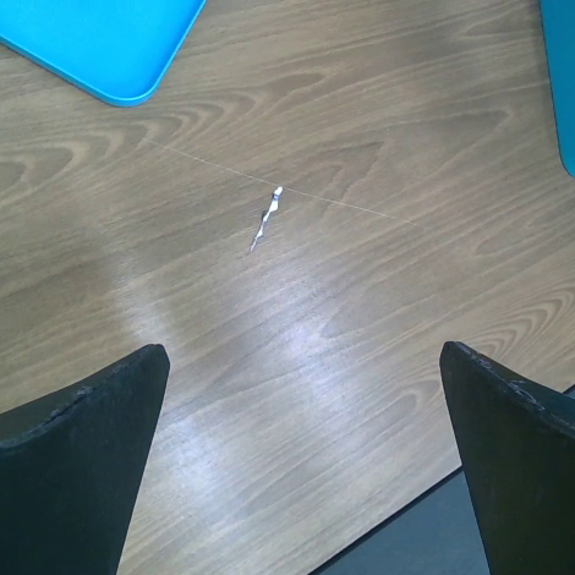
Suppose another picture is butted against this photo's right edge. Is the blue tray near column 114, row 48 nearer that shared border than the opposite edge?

no

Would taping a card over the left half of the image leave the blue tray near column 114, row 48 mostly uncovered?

no

